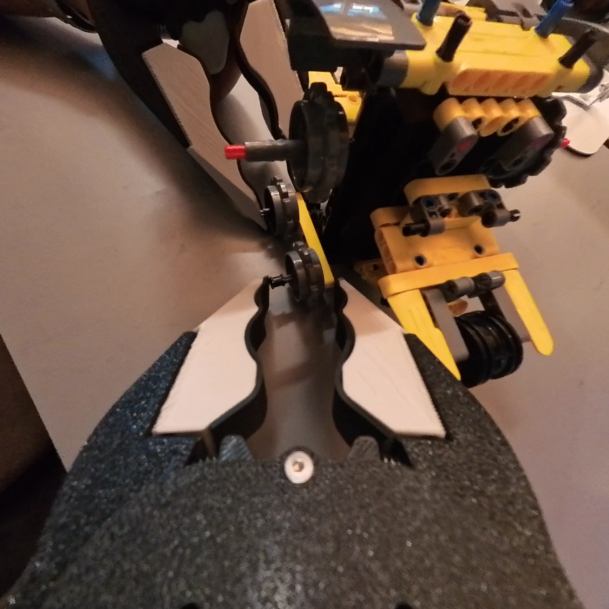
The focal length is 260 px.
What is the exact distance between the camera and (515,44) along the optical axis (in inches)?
3.28

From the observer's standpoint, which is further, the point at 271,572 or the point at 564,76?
the point at 564,76

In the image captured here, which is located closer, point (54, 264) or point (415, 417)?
point (415, 417)

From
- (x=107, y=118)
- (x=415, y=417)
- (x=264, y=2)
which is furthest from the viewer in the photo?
(x=107, y=118)

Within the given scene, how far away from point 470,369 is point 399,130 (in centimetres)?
9.3

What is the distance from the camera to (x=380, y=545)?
0.042 metres

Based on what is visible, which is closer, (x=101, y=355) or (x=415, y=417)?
(x=415, y=417)

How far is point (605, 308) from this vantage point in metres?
0.220

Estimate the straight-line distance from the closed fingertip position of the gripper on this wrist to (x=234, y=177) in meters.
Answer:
0.075

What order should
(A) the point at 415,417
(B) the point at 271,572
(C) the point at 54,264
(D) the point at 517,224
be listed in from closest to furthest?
(B) the point at 271,572 → (A) the point at 415,417 → (C) the point at 54,264 → (D) the point at 517,224

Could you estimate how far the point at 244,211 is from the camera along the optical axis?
0.169 m

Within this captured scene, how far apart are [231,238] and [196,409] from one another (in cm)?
13.4

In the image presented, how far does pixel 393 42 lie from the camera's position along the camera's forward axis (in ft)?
0.207

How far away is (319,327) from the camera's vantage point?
0.550 ft

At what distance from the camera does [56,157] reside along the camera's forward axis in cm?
17.3

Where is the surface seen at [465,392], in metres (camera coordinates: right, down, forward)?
(0.046, 0.025, 0.072)

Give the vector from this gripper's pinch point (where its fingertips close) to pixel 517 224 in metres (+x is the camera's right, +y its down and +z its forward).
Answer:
(0.197, -0.059, 0.083)

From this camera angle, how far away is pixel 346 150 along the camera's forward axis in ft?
0.298

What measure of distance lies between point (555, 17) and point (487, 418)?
128 millimetres

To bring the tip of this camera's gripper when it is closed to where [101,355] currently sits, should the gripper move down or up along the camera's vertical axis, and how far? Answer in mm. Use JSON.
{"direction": "down", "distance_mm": 42}

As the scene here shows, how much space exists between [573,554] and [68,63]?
48.2 centimetres

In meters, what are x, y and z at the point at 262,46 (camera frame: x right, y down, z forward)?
(-0.022, -0.134, 0.133)

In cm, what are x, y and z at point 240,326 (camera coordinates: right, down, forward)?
(-2.4, 0.8, 9.7)

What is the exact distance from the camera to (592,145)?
0.978ft

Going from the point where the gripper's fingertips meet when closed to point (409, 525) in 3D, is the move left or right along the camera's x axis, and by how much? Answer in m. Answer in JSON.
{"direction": "right", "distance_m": 0.018}

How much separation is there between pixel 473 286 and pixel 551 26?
8.8cm
